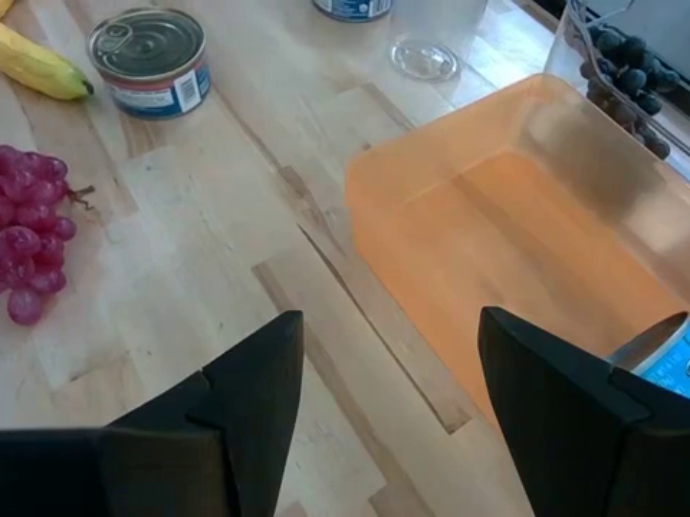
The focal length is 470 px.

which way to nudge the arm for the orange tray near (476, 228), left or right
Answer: Right
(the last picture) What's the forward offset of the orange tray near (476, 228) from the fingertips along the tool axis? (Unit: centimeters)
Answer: ~23.0 cm
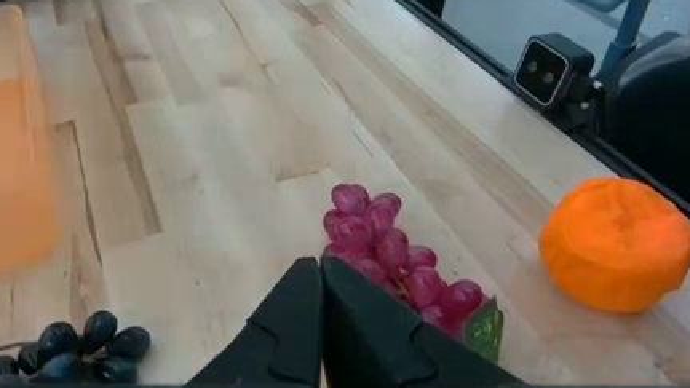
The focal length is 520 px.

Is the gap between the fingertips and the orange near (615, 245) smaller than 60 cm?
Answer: Yes
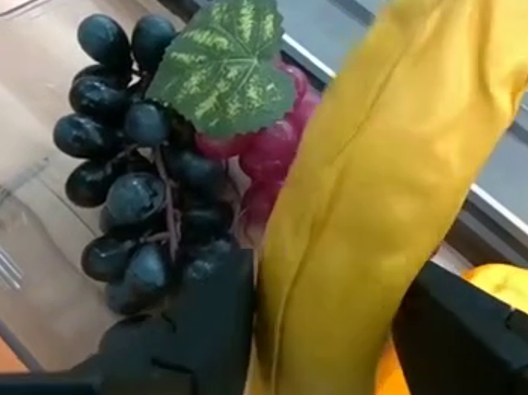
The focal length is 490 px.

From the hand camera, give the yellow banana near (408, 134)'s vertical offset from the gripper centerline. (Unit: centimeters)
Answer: Up by 3.7 cm
